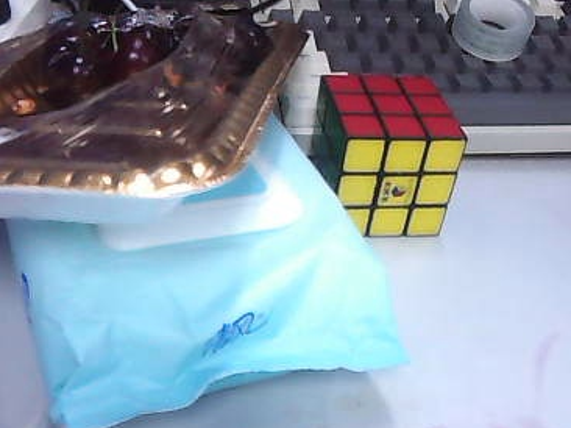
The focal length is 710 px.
Along the viewing direction, how far away is the surface at (467, 356)? In centimeters, please. Leave out the unit.
=> 28.7
Where along the depth axis is the surface at (471, 167), counting from the camera? In centimeters, please. Leave out the unit.
=> 39.5
The surface at (197, 288) vs the surface at (445, 32), which is nearer the lens?
=> surface at (197, 288)
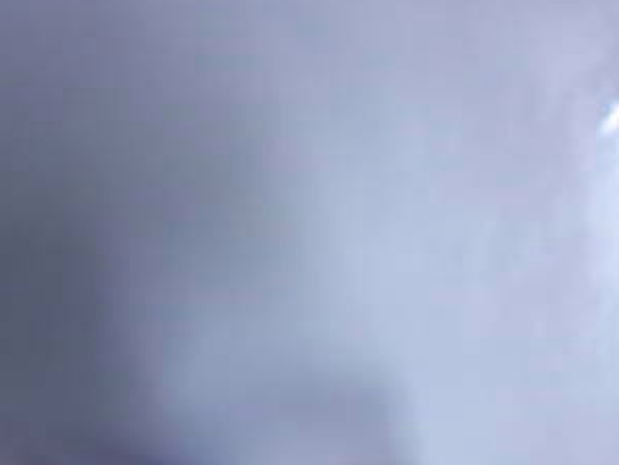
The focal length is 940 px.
Along the viewing direction, how far away is the surface at (388, 144)? In centimeters, please. Leave out the unit.
=> 10.5
Where along the depth axis is the surface at (194, 96), counting from the camera? In centimeters, please. Leave out the unit.
=> 9.5
The surface at (545, 459) vs the surface at (178, 3), which is nearer the lens?
=> surface at (178, 3)
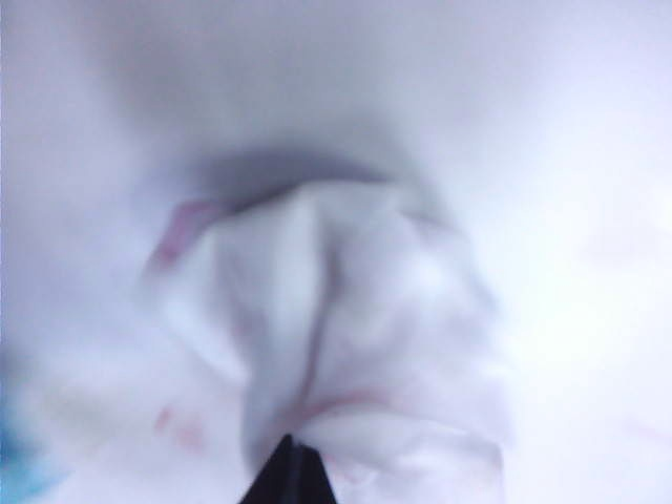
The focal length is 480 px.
Along the viewing direction, how far away is the surface at (539, 113)? In centimeters, please. Leave out the unit.
=> 9.7
Where along the depth axis is the surface at (417, 118), counting from the camera? In centimeters, please. Leave out the unit.
=> 9.7
The surface at (350, 62) vs the surface at (98, 297), which is nearer the lens?
=> surface at (350, 62)
